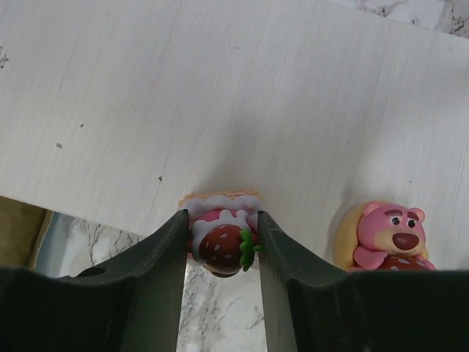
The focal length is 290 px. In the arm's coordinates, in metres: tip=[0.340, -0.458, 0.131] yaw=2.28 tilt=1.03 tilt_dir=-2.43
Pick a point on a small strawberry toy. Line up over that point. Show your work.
Small strawberry toy: at (220, 243)
Going straight down, the gripper lands at: (224, 215)
Offset right in the picture ≈ 0.000 m
Offset up in the picture ≈ -0.013 m
Picture right, in the arm's axes = (cos(yaw), sin(yaw)) = (cos(2.28), sin(2.28)) = (-0.651, 0.759)
Picture up, in the arm's axes = (-sin(yaw), cos(yaw)) = (-0.759, -0.651)
Move = offset right × picture right + offset up × picture up = 0.000 × (-0.651, 0.759) + (-0.013) × (-0.759, -0.651) = (0.010, 0.008) m
Target = tip + move = (0.340, -0.458) + (0.010, 0.008) = (0.350, -0.450) m
Length of the move = √(0.010² + 0.008²) = 0.013 m
Lined up before the move (within 0.02 m)? 0.013 < 0.02, so yes
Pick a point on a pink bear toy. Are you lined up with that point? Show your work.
Pink bear toy: at (389, 238)
Going straight down, the gripper lands at: (224, 215)
Offset right in the picture ≈ 0.090 m
Offset up in the picture ≈ -0.012 m
Picture right, in the arm's axes = (cos(yaw), sin(yaw)) = (cos(2.28), sin(2.28)) = (-0.651, 0.759)
Picture up, in the arm's axes = (-sin(yaw), cos(yaw)) = (-0.759, -0.651)
Move = offset right × picture right + offset up × picture up = 0.090 × (-0.651, 0.759) + (-0.012) × (-0.759, -0.651) = (-0.049, 0.076) m
Target = tip + move = (0.340, -0.458) + (-0.049, 0.076) = (0.291, -0.382) m
Length of the move = √((-0.049)² + 0.076²) = 0.090 m
Lined up (within 0.02 m)? 0.090 ≥ 0.02, so no
